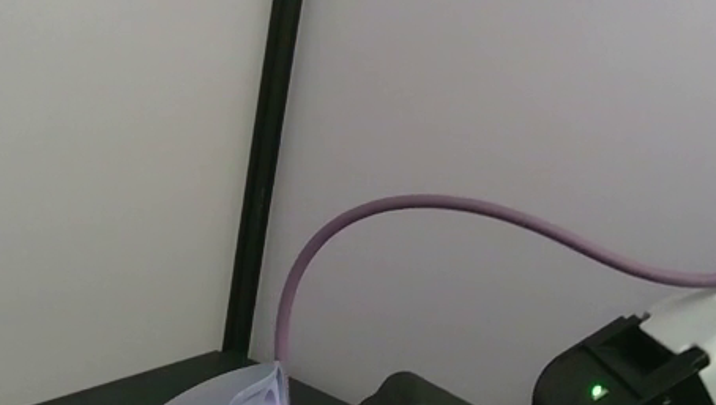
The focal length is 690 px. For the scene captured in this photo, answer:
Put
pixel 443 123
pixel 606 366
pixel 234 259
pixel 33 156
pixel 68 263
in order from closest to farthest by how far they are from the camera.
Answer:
pixel 606 366 → pixel 33 156 → pixel 68 263 → pixel 443 123 → pixel 234 259

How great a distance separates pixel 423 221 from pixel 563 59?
0.244 m

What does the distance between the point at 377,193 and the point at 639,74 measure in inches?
13.05

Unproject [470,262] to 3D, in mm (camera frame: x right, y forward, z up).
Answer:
(133, 804, -71)

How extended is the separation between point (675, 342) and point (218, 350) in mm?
782

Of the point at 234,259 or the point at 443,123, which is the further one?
the point at 234,259

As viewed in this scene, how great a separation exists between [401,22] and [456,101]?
0.398ft

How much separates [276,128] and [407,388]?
2.264ft

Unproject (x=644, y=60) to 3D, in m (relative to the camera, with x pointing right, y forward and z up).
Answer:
(0.289, 0.698, 0.142)

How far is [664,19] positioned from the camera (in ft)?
2.252

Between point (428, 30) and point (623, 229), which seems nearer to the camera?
point (623, 229)

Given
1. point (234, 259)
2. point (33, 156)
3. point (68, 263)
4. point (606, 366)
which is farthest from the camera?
point (234, 259)

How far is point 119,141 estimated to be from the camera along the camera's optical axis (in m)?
0.757

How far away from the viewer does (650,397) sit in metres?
0.268

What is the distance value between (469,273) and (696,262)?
245 mm

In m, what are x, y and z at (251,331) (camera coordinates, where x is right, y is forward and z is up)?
(-0.154, 0.990, -0.189)

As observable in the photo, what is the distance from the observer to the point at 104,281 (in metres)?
0.783

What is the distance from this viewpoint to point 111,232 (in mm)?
774

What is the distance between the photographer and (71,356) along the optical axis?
0.765 metres

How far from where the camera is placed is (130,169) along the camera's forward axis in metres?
0.778

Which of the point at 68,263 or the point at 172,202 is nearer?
the point at 68,263

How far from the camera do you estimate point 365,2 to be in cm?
86.9

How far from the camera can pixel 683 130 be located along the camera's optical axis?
0.681 metres
